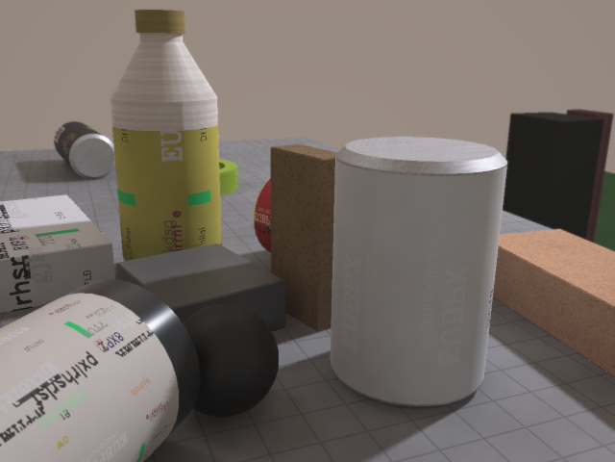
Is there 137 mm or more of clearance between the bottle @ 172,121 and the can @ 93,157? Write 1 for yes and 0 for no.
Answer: 1
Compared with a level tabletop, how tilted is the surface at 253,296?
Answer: About 90°
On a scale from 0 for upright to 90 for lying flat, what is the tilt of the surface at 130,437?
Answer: About 1°
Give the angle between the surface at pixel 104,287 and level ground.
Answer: About 3°
